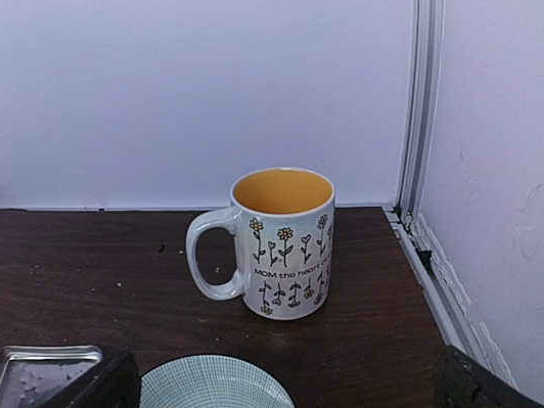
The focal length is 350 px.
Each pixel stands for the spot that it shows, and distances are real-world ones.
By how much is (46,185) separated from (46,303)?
27.5 cm

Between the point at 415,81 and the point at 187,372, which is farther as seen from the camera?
the point at 415,81

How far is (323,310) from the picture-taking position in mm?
325

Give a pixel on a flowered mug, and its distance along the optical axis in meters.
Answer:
(284, 241), 0.260 meters

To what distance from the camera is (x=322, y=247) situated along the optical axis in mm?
278

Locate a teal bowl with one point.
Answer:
[218, 399]

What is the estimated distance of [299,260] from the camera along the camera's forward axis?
0.270 m

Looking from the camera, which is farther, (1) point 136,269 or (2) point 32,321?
(1) point 136,269

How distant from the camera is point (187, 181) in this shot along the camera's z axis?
50.9cm

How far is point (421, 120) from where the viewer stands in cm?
43.4

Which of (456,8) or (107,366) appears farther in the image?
(456,8)

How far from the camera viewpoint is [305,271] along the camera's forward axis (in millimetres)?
279

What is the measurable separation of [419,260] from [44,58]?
600mm

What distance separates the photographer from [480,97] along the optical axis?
313 millimetres

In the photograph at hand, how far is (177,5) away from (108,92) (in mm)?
157

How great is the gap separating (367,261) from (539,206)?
0.663 ft

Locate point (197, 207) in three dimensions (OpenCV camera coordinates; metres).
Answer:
(-0.114, 0.005, 0.528)

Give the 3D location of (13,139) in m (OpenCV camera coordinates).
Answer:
(-0.442, -0.104, 0.473)

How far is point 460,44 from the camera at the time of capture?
332 mm
